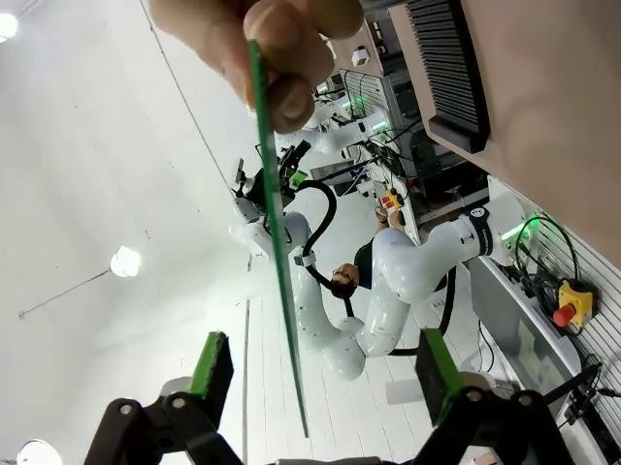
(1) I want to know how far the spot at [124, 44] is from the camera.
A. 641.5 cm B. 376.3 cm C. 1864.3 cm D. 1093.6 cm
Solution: B
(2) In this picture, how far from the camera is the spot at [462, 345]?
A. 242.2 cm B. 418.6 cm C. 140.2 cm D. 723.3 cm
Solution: A
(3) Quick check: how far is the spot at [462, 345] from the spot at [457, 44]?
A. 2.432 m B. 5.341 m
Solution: A
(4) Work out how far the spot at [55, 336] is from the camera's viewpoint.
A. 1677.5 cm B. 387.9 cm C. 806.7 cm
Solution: B
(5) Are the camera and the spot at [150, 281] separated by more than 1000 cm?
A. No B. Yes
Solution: A
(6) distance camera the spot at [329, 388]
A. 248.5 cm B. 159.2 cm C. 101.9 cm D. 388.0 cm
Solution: A
